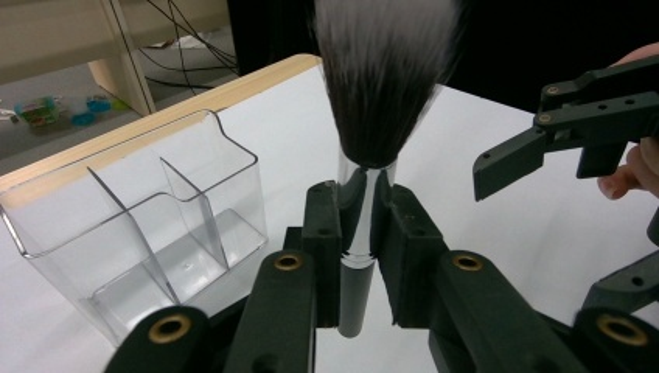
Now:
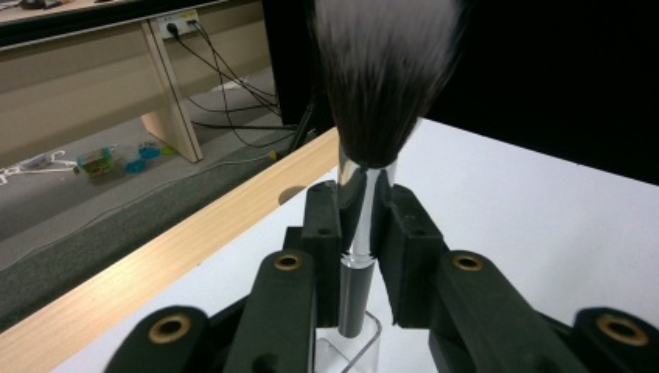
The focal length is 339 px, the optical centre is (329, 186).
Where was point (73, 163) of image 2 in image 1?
[11, 112]
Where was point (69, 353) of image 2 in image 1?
out of view
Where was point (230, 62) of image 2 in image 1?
[187, 15]
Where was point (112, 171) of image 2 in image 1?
[56, 122]
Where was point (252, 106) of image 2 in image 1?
[213, 67]
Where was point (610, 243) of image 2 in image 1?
hidden
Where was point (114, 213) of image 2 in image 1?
hidden
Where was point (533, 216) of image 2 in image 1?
[434, 132]
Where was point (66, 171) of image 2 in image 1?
[2, 120]
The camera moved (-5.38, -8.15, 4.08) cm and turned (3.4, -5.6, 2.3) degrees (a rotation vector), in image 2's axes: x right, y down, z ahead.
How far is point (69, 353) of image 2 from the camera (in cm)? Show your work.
Same point in image 1: out of view, so can't triangulate
Estimated depth ≈ 30.1 cm
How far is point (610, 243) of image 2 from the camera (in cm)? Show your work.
Same point in image 1: hidden, so can't triangulate
Estimated depth ≈ 33.0 cm
